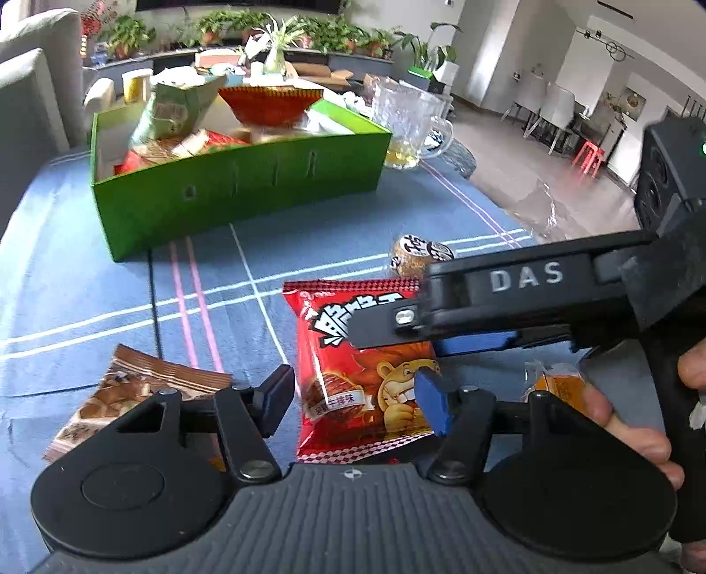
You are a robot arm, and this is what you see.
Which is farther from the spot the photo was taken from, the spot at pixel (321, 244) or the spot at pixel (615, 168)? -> My answer is the spot at pixel (615, 168).
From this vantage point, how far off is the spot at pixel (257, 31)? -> I'd say 1.72 metres.
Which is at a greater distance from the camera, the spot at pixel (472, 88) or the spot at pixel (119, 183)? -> The spot at pixel (472, 88) is the farther one.
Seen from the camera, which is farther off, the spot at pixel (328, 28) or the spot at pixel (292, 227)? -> It's the spot at pixel (328, 28).
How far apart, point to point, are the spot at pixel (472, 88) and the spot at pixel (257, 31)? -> They're about 3.08 metres apart.
